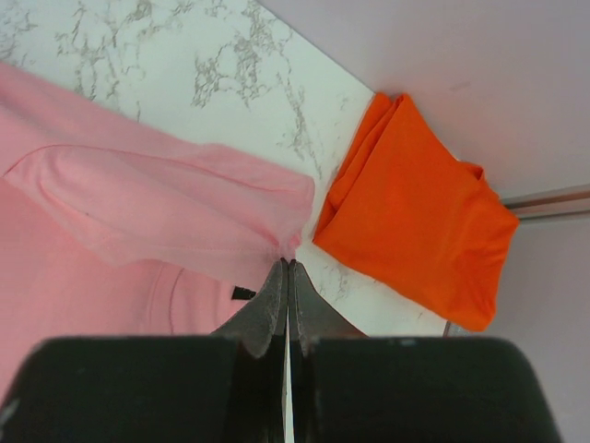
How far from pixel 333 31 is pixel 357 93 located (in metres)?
0.07

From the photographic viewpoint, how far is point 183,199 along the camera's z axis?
27.5 centimetres

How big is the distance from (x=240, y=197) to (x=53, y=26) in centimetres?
20.4

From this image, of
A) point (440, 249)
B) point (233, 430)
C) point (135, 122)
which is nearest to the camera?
point (233, 430)

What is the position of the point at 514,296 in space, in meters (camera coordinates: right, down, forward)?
(0.279, 0.094, 0.450)

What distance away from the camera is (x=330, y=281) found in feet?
1.21

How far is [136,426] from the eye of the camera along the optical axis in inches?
1.15

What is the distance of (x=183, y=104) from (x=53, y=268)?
6.78 inches

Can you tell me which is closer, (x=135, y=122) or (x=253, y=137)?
(x=135, y=122)

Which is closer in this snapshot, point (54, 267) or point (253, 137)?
point (54, 267)

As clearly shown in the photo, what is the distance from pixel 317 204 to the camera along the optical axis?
14.66 inches

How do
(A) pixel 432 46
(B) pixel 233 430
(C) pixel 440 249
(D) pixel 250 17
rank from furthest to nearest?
(C) pixel 440 249
(D) pixel 250 17
(A) pixel 432 46
(B) pixel 233 430

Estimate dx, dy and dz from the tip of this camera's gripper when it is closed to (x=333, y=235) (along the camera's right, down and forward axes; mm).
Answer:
(41, -8, 203)

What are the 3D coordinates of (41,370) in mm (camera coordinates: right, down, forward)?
(-23, 13, 32)

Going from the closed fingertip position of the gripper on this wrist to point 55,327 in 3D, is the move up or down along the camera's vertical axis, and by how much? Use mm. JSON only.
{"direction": "down", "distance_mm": 54}

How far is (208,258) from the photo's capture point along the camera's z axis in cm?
26.5

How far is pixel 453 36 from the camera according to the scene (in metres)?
0.32

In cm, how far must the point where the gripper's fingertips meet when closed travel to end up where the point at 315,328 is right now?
6.7

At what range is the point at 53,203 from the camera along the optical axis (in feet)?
0.83

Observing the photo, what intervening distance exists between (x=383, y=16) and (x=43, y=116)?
11.73 inches

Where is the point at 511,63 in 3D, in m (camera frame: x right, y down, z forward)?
(0.196, -0.143, 0.321)

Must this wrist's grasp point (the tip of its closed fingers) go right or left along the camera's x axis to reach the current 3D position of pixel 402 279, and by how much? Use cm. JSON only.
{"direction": "right", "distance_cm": 11.4}

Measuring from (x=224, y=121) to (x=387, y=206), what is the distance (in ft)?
0.60

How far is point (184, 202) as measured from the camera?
274mm

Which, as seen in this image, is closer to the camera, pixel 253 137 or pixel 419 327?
pixel 253 137

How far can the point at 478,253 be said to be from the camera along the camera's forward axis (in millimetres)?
423

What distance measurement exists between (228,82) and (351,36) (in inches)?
5.34
